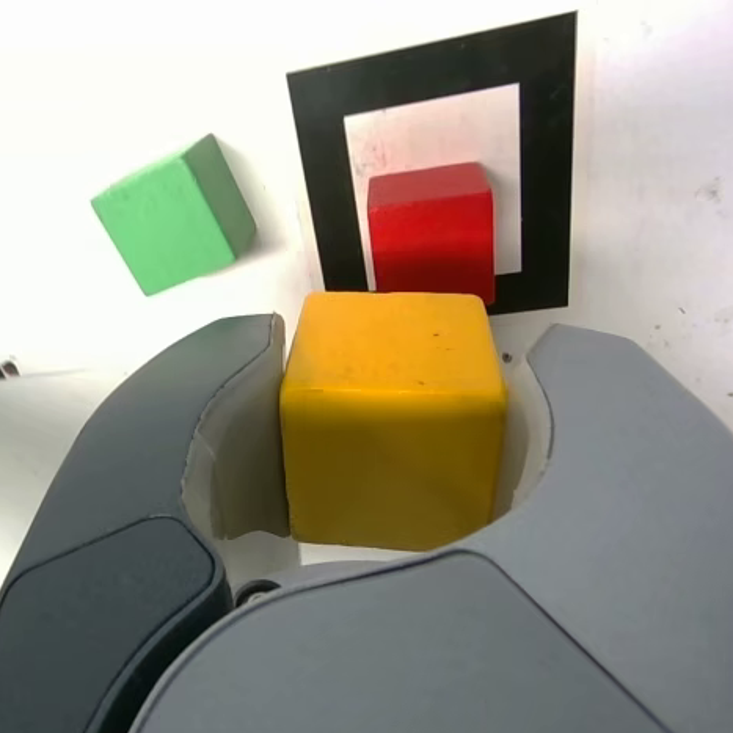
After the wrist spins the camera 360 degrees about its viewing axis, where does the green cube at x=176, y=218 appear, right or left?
Left.
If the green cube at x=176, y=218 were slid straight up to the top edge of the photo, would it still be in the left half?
Yes.
